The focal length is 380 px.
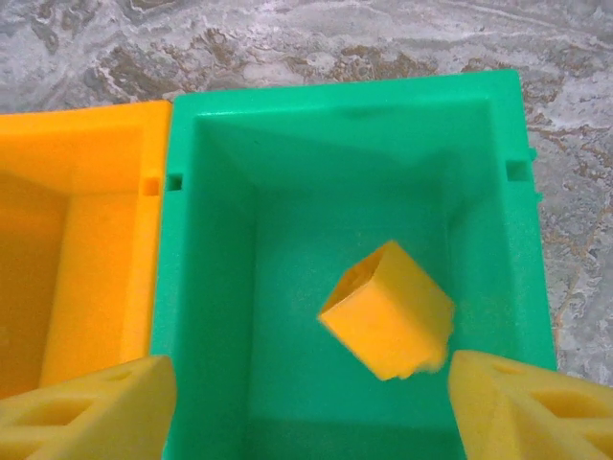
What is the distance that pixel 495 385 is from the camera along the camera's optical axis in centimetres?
7.2

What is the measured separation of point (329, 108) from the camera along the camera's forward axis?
0.423 feet

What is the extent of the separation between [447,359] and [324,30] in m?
0.196

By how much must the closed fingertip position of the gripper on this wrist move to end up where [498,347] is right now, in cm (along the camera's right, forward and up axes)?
(6.0, 2.6, -0.2)

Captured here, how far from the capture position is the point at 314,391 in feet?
0.589

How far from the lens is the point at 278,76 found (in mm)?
223

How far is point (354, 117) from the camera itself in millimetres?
134

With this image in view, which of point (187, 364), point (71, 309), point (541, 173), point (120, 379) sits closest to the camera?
point (120, 379)

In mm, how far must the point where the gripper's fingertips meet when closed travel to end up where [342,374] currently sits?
93

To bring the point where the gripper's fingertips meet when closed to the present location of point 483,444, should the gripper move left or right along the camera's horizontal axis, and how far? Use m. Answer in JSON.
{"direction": "right", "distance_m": 0.036}

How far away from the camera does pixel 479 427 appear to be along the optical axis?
0.079 meters

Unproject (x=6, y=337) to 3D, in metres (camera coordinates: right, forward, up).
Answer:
(-0.150, 0.184, -0.053)

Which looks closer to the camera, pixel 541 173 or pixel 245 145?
pixel 245 145

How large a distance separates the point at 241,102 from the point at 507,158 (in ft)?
0.295

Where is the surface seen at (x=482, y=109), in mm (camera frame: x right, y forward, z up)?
(57, 122, 40)

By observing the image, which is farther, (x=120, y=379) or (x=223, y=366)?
(x=223, y=366)

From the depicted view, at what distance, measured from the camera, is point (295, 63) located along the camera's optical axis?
0.223 meters

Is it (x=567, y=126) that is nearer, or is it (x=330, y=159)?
(x=330, y=159)

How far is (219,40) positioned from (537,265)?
221 millimetres

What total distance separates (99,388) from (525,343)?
10.5 cm

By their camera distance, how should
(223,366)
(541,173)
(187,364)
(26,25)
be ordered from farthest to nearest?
1. (26,25)
2. (541,173)
3. (223,366)
4. (187,364)

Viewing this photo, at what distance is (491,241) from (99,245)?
0.205 m

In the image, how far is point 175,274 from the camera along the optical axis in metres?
0.122

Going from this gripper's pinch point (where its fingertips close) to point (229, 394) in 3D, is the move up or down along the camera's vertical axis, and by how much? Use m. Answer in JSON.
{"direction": "down", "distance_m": 0.032}

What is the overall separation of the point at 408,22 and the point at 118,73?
0.187m

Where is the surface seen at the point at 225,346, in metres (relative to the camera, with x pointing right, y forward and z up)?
(-0.034, 0.152, -0.047)

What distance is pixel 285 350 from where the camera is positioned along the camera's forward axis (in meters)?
0.185
